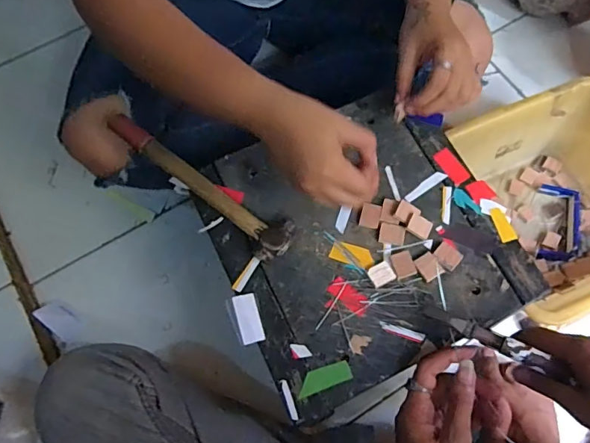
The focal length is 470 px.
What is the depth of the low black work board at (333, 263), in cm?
46.1
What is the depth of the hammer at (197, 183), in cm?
47.4
